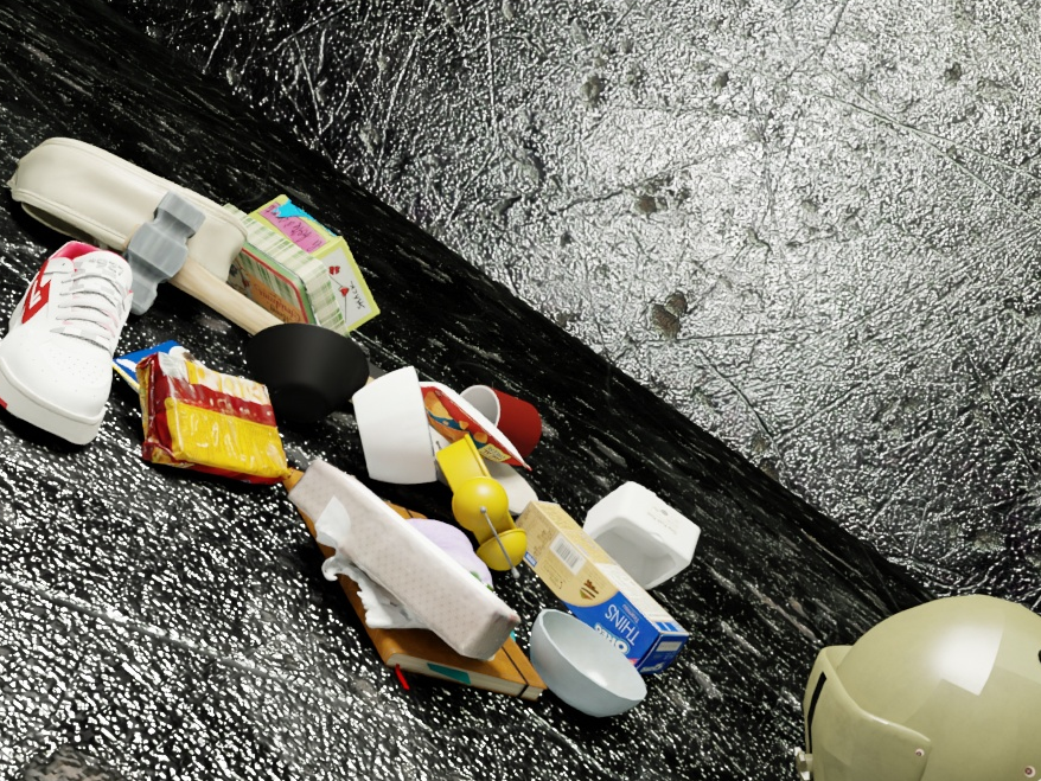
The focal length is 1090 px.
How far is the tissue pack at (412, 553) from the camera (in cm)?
79.8
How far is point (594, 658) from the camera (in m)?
0.876
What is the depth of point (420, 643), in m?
0.876
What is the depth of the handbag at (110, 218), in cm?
115.5
